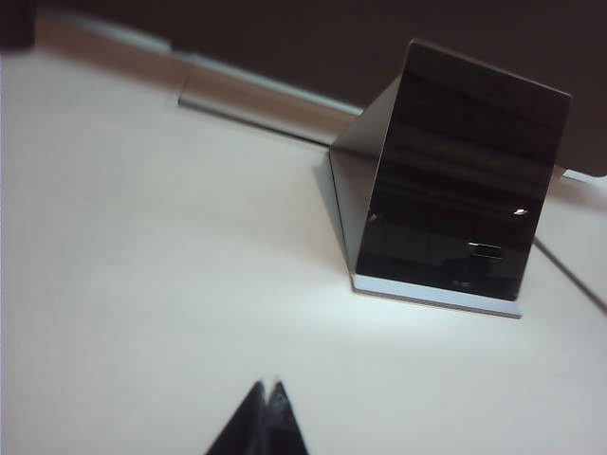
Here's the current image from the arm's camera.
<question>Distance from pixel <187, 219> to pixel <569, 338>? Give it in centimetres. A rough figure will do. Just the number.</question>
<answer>43</answer>
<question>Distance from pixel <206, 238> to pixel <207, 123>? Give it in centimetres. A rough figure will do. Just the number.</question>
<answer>21</answer>
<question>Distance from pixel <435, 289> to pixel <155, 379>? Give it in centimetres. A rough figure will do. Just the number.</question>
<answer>29</answer>
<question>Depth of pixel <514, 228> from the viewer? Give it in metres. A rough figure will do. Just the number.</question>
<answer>0.47</answer>
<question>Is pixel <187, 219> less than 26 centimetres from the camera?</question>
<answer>No.</answer>
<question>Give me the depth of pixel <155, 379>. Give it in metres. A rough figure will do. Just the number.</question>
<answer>0.30</answer>
